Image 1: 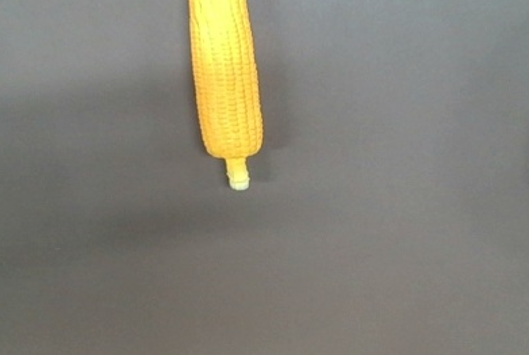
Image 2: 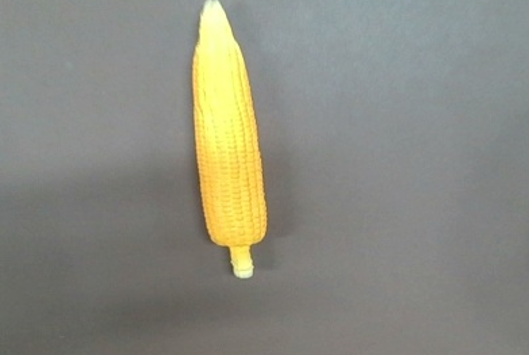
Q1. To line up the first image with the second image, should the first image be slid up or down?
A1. Down.

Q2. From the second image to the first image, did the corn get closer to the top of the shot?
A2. Yes.

